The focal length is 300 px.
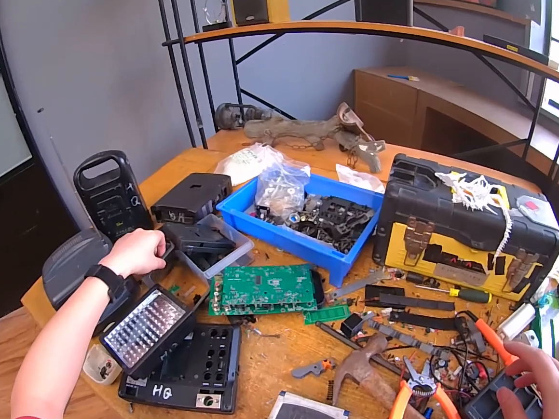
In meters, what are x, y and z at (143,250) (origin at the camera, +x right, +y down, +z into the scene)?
(-0.210, 0.059, 0.421)

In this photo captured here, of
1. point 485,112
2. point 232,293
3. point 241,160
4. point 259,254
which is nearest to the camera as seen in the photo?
point 232,293

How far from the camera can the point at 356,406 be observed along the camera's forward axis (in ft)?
1.151

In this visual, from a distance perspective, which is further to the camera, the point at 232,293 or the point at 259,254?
the point at 259,254

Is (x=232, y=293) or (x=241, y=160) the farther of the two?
(x=241, y=160)

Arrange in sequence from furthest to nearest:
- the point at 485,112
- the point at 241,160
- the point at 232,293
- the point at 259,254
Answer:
the point at 485,112 > the point at 241,160 > the point at 259,254 > the point at 232,293

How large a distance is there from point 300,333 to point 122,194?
19.25 inches

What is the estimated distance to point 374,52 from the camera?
6.416 feet

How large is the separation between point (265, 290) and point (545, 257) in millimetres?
499

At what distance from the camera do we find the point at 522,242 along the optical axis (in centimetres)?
37.3

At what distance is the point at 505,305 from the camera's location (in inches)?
17.45

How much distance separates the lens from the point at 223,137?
4.470 feet

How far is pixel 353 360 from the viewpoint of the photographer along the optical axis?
0.382 m

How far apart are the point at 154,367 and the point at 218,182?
1.573ft

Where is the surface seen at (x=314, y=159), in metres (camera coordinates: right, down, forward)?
(0.130, -0.190, 1.107)

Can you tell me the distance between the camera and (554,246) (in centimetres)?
33.9

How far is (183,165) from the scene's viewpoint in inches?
37.10

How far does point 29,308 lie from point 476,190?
101.6 cm

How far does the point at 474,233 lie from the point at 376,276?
210 millimetres

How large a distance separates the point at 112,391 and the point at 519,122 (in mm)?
1764

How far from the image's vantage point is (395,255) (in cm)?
51.3

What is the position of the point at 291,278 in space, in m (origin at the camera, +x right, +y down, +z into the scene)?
(0.019, 0.114, 0.486)
